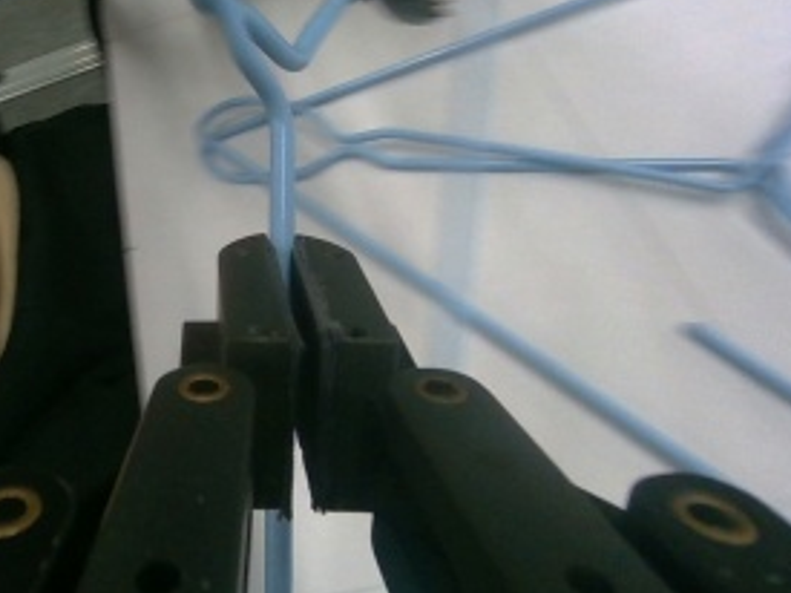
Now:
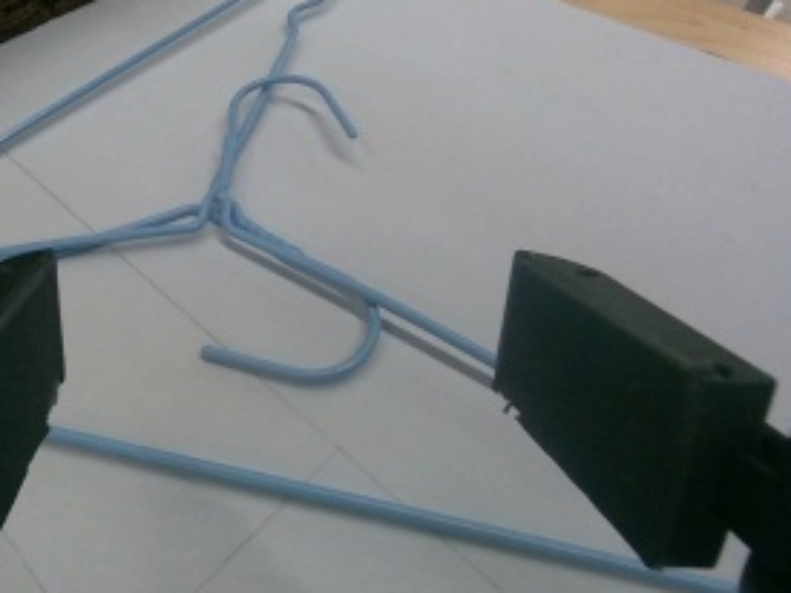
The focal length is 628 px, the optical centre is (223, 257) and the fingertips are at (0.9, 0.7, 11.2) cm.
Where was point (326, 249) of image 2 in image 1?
out of view
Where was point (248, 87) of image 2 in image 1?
out of view
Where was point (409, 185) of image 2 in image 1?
out of view
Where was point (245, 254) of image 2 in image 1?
[784, 239]
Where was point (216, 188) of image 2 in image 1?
[782, 151]
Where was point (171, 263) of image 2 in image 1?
[677, 217]
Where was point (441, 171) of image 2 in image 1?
out of view
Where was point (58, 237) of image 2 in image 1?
[555, 149]
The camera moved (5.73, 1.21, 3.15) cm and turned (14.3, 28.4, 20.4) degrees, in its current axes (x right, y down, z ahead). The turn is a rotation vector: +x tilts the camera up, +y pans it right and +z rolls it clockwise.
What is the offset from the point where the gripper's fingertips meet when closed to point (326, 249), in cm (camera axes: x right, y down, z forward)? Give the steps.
In image 1: out of view, so can't triangulate
Depth ≈ 25.3 cm
Right of the camera = (x - centre x) · depth / focal length = (326 - 223) · 25.3 / 628 = 4.1 cm
Down from the camera = (y - centre y) · depth / focal length = (249 - 257) · 25.3 / 628 = -0.3 cm
From the fingertips = (right, down, depth) - fingertips = (4.1, -0.3, 25.3) - (0.9, 0.7, 11.2) = (3.2, -1.0, 14.1) cm
Between the fingers? no
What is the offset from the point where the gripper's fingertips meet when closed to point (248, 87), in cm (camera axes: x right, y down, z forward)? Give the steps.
In image 1: out of view, so can't triangulate
Depth ≈ 30.9 cm
Right of the camera = (x - centre x) · depth / focal length = (248 - 223) · 30.9 / 628 = 1.2 cm
Down from the camera = (y - centre y) · depth / focal length = (87 - 257) · 30.9 / 628 = -8.4 cm
From the fingertips = (right, down, depth) - fingertips = (1.2, -8.4, 30.9) - (0.9, 0.7, 11.2) = (0.3, -9.1, 19.7) cm
Between the fingers? no
